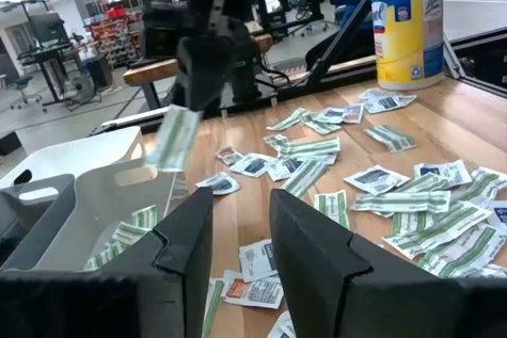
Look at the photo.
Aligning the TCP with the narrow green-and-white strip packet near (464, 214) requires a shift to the right.
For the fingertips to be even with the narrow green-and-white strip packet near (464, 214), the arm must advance 0.183m.
